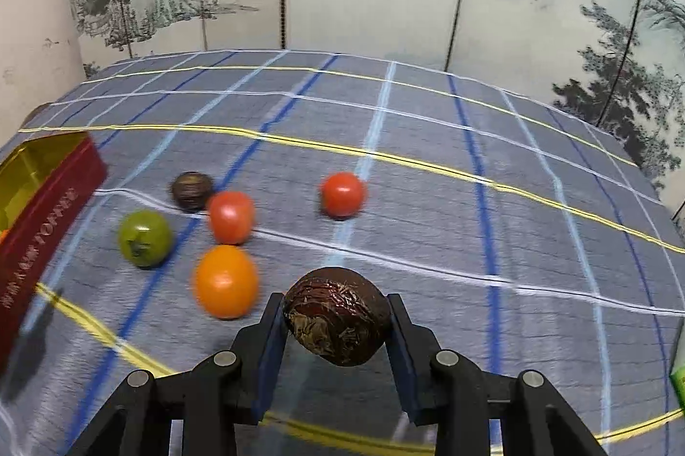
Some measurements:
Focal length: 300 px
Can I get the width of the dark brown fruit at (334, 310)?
37 mm

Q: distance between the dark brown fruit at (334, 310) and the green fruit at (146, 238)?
127 mm

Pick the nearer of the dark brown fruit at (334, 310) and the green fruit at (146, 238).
The dark brown fruit

